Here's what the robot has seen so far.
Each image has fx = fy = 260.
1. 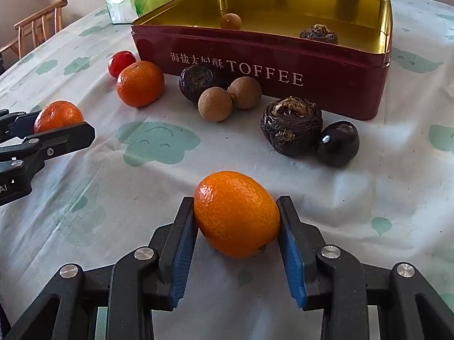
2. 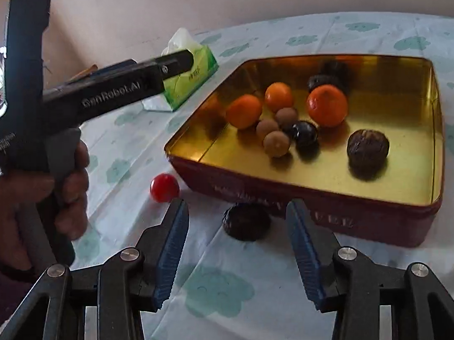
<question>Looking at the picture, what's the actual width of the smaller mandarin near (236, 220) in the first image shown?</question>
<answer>That'd be about 3.2 cm.</answer>
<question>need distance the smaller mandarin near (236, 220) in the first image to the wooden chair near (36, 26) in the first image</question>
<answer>approx 147.8 cm</answer>
